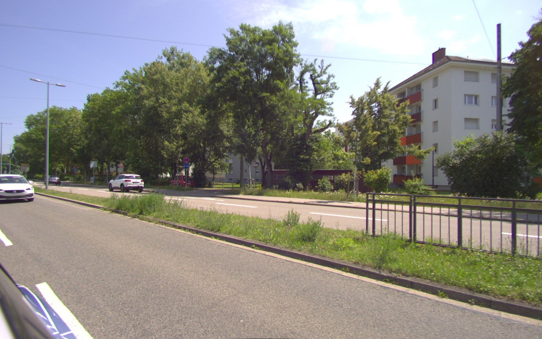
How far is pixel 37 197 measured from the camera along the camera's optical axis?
18.3m

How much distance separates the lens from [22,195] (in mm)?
15589

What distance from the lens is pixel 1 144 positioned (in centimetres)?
4041

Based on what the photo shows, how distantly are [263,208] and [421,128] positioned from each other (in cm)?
3359

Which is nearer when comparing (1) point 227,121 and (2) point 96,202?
(2) point 96,202

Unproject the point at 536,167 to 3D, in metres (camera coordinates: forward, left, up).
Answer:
(15.38, -14.75, 0.03)

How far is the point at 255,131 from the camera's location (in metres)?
23.1

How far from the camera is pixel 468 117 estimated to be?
32.0m

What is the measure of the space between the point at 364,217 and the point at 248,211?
4.37 meters

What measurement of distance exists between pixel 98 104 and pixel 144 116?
13974mm

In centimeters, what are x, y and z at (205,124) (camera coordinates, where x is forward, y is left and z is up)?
(3287, 720, 499)

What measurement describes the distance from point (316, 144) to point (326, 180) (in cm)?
449

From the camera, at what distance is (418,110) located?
38.4 m

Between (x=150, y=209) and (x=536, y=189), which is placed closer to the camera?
(x=150, y=209)

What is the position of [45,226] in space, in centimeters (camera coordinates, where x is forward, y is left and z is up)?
(784, 617, -157)

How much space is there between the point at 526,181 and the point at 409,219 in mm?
10602

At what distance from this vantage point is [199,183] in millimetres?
36100

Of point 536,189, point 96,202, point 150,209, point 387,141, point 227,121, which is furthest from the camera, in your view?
point 227,121

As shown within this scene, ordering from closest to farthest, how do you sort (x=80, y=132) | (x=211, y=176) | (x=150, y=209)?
(x=150, y=209) → (x=80, y=132) → (x=211, y=176)

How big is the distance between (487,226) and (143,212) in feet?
35.5

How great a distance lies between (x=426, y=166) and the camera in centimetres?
3536

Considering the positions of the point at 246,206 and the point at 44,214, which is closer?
the point at 44,214

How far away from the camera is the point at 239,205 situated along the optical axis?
1429 cm
